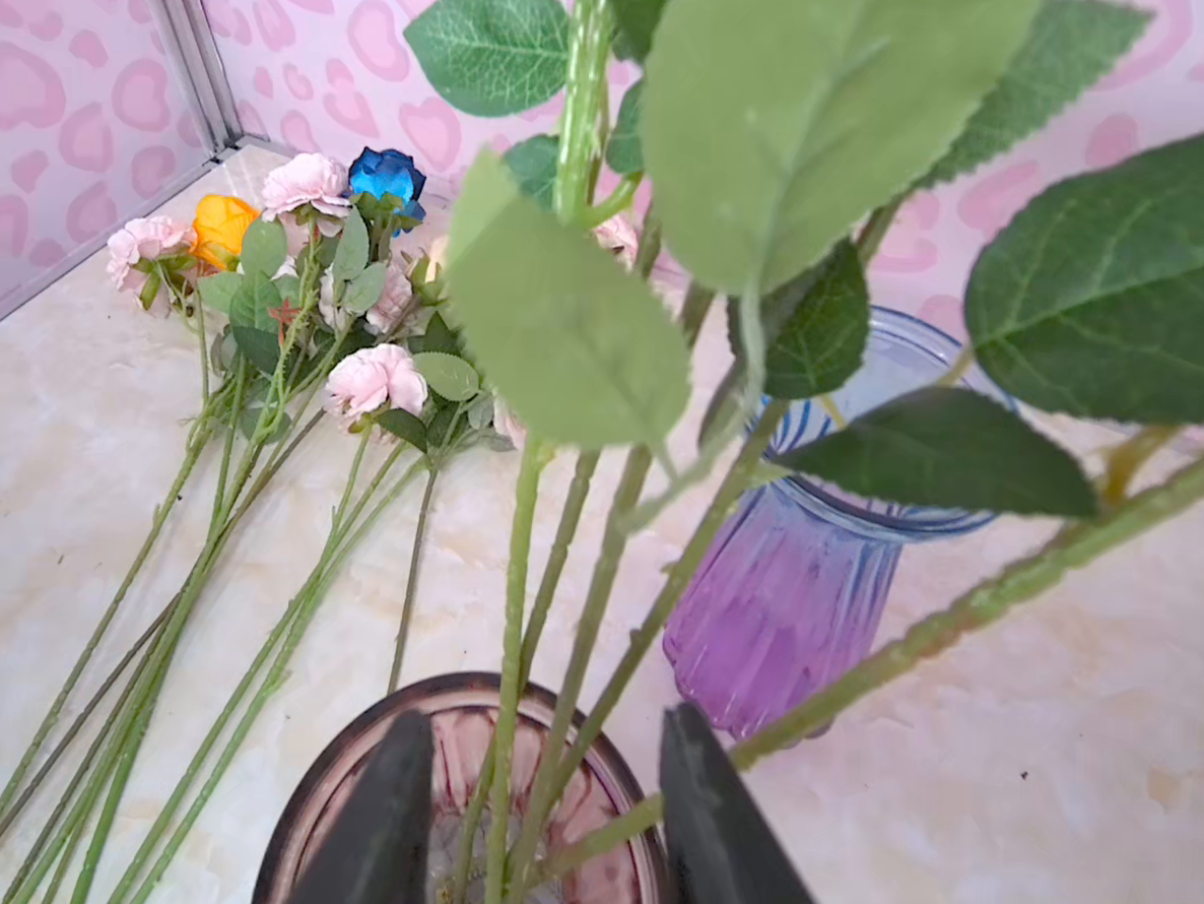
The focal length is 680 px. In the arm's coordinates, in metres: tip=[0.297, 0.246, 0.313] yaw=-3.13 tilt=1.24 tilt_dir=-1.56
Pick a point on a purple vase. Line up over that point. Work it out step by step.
Purple vase: at (775, 620)
Where the gripper would land: (544, 900)
Offset right in the image ≈ 0.102 m
Offset up in the image ≈ 0.101 m
Image right, in the arm's axes = (cos(yaw), sin(yaw)) = (cos(-3.13), sin(-3.13)) = (-1.000, -0.012)
Image up, in the arm's axes = (-sin(yaw), cos(yaw)) = (0.012, -1.000)
Move = offset right × image right + offset up × image up = 0.102 × (-1.000, -0.012) + 0.101 × (0.012, -1.000) = (-0.101, -0.102) m
New position = tip + move = (0.297, 0.246) + (-0.101, -0.102) = (0.196, 0.144) m
Distance to move = √((-0.101)² + (-0.102)²) = 0.144 m
Already lined up (within 0.02 m)? 0.144 ≥ 0.02, so no
